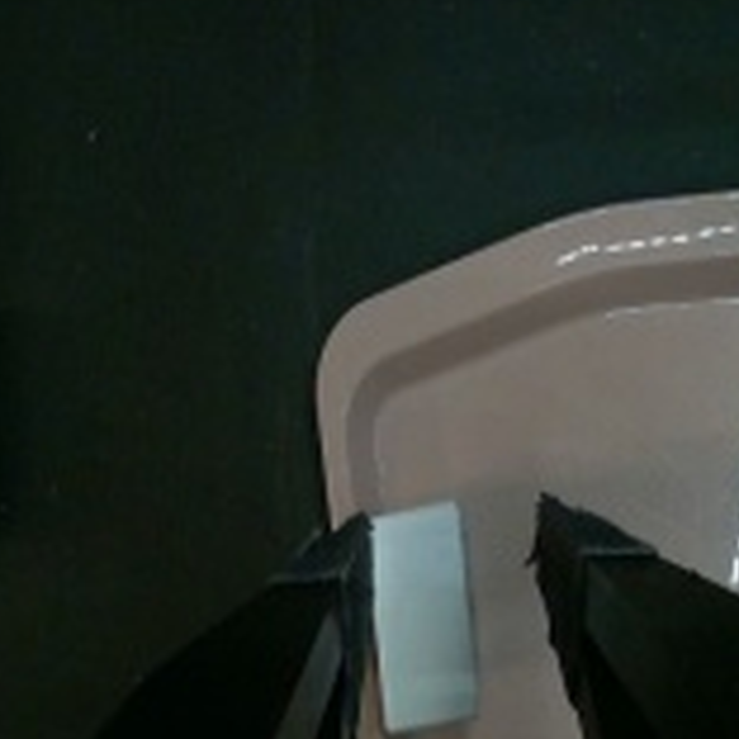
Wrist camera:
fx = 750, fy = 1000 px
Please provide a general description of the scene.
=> A pinkish-grey tray with a raised rim rests on a dark surface, with only part of it in view. Two dark gripper fingers extend from the bottom of the photo, and a pale bluish rectangular block is situated between them, close to the left finger.
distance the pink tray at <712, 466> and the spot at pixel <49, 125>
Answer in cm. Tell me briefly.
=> Around 21.8 cm, point to point.
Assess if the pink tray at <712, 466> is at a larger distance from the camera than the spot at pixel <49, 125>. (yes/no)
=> No
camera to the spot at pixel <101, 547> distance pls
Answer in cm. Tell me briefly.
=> Depth: 23.3 cm.
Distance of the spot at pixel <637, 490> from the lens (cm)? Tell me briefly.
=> The camera is 20.0 cm from the spot at pixel <637, 490>.
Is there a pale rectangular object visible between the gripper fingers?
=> Yes, there is.
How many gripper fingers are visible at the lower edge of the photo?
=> Two fingers.
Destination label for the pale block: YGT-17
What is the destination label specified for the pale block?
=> The destination label for the pale block is YGT-17.
